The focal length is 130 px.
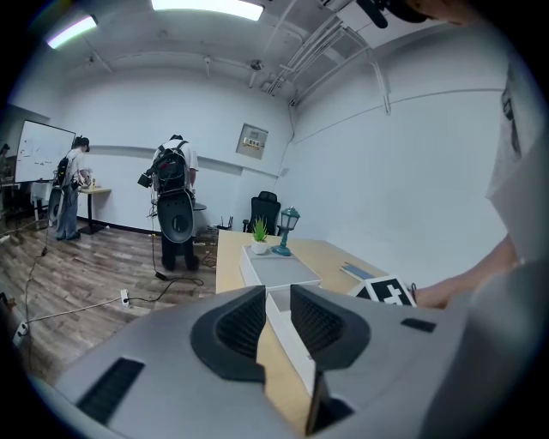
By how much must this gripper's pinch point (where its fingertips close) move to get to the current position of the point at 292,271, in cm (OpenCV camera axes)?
(4.5, 10.7, 27.1)

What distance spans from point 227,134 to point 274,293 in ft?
7.703

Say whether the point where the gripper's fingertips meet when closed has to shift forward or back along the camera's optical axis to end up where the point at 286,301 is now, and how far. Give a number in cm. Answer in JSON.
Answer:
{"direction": "forward", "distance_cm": 20.0}

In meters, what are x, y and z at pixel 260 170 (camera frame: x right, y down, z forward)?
(-0.267, -0.865, 2.164)

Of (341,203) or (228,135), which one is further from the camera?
(228,135)

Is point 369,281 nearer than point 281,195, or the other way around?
point 369,281

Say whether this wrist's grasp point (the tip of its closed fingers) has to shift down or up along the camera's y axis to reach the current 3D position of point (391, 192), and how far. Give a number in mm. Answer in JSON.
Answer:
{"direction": "up", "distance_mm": 250}

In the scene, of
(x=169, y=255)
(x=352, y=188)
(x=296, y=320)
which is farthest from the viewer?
(x=169, y=255)

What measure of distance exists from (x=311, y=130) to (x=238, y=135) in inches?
46.37

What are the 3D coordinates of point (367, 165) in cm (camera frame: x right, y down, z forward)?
(78.3, -46.7, 92.0)

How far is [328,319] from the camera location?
0.223 ft

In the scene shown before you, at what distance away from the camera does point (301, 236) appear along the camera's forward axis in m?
1.654

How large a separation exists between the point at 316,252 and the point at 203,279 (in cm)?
127.1

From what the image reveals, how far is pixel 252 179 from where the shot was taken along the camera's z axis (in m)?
2.184

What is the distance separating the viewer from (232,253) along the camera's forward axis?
1.874 feet

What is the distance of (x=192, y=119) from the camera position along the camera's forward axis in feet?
5.111

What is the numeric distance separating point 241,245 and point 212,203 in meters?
1.697

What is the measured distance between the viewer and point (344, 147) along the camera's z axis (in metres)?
1.153

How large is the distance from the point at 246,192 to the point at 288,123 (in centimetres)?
156.1

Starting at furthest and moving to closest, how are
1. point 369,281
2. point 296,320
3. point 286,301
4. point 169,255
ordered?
1. point 169,255
2. point 286,301
3. point 369,281
4. point 296,320

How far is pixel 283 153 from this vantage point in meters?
2.228

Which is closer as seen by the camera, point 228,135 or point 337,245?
point 337,245

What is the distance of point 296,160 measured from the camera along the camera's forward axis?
1992mm

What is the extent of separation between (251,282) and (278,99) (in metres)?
2.942

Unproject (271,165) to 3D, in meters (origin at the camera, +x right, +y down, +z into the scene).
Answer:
(-0.074, -0.963, 2.210)

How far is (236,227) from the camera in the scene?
2.254 meters

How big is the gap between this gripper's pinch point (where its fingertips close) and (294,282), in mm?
245
